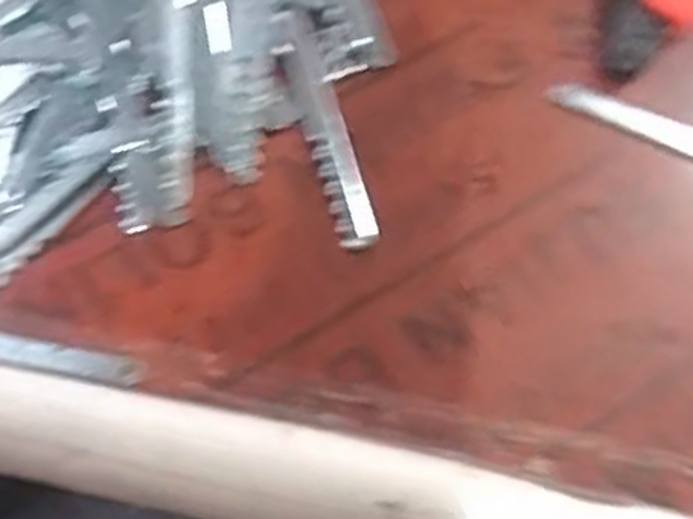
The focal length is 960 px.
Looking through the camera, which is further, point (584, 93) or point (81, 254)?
point (584, 93)

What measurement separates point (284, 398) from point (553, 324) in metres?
0.13

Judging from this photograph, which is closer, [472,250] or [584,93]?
[472,250]

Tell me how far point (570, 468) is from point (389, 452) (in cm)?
8.0

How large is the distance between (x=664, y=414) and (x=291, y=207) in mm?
199

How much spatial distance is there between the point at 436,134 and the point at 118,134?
163 millimetres

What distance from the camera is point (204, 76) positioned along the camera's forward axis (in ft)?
1.66

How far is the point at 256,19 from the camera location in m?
0.53

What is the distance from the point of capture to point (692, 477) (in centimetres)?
42.8

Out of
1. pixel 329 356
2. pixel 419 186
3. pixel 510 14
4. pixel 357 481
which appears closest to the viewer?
pixel 357 481

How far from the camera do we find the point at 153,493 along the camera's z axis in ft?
1.32

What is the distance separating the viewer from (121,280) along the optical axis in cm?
45.6

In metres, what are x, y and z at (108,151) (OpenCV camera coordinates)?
(-0.119, -0.054, 0.477)

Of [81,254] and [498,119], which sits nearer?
[81,254]

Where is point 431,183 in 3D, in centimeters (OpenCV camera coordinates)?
(4.3, -3.8, 49.3)

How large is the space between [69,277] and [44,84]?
4.07 inches

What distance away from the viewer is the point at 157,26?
50.4 centimetres

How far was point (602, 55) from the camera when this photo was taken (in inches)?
21.47

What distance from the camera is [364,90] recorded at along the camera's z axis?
20.48 inches

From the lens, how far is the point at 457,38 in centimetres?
54.2

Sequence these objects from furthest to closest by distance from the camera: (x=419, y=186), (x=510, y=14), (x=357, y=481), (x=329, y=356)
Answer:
(x=510, y=14) → (x=419, y=186) → (x=329, y=356) → (x=357, y=481)

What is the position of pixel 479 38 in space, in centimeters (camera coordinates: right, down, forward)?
(7.2, -12.1, 54.5)

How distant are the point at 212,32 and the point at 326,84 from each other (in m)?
0.07
